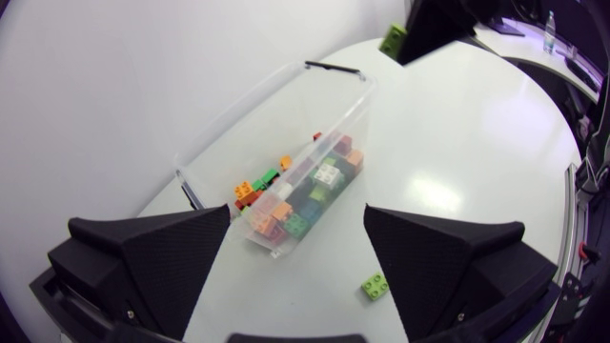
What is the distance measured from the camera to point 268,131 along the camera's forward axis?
15.34 inches

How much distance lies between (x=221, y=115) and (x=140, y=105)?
10.99 inches

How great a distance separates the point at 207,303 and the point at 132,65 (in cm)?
52.1

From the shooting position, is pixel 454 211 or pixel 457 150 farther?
pixel 457 150

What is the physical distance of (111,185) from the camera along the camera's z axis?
16.44 inches

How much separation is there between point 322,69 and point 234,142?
0.619 feet

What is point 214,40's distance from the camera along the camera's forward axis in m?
0.478

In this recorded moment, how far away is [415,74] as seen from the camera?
550 millimetres

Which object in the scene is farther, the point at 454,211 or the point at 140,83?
the point at 140,83

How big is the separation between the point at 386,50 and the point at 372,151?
0.892 feet

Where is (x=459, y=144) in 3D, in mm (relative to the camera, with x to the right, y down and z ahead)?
(345, -23, 360)

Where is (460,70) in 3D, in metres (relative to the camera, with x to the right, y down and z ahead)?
(0.538, -0.279, 0.513)

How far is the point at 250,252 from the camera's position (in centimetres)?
34.8

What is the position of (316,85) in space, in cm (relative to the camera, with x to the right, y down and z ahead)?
(3.7, -12.3, 36.5)

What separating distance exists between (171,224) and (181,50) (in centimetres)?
51.9

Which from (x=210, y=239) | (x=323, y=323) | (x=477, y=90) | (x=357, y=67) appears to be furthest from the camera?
(x=357, y=67)

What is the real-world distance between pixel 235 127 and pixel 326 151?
18.0 centimetres

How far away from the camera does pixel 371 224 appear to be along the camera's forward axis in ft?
0.346

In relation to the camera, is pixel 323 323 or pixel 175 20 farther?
pixel 175 20

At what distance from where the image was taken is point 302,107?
0.424 meters

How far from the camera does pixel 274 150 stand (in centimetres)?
41.2

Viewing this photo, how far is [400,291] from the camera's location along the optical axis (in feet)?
0.233

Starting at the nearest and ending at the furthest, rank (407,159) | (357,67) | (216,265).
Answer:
(216,265), (407,159), (357,67)
